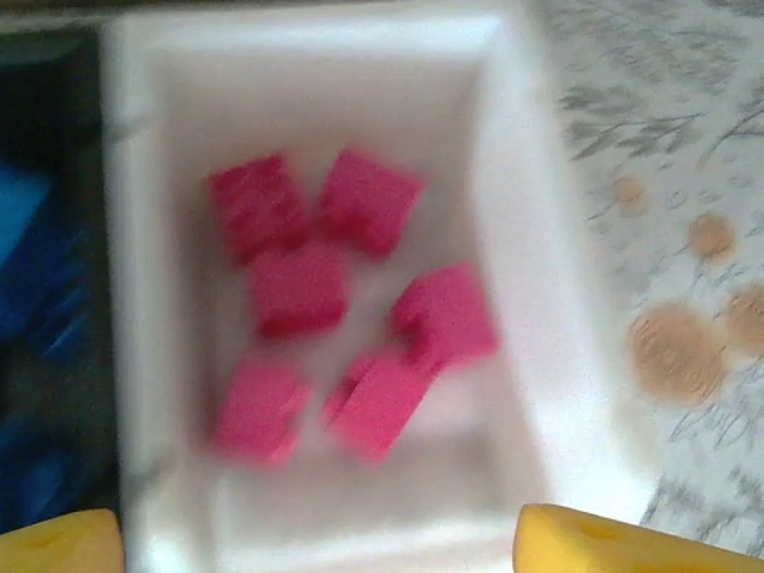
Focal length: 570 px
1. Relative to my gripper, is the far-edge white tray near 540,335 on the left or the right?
right
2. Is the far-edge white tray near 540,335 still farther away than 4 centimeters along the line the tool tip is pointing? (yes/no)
yes
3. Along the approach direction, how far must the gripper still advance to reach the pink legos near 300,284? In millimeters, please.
105
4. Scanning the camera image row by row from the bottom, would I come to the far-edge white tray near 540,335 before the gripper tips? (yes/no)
no
